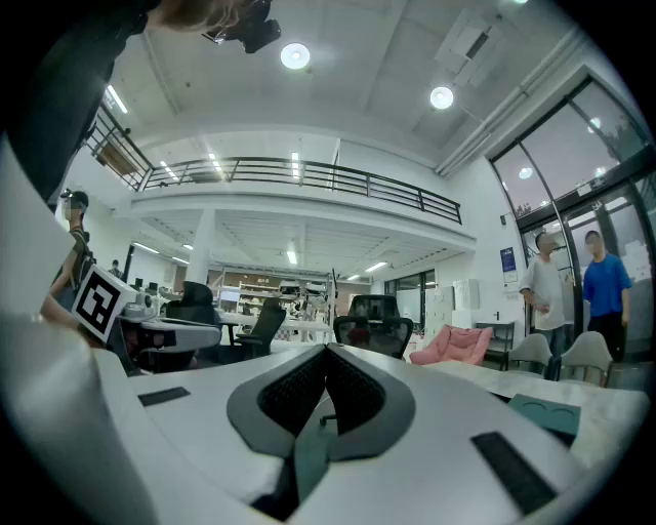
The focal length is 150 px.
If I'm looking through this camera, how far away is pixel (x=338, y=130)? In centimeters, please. roughly 295.6 centimeters
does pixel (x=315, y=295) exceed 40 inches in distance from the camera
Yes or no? yes
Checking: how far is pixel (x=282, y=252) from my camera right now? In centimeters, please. roughly 408.4 centimeters
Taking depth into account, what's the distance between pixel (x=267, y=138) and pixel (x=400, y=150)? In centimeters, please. roughly 367.2 centimeters
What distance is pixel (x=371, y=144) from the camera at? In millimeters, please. roughly 3176 millimeters
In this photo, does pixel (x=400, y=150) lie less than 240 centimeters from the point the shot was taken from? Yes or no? no
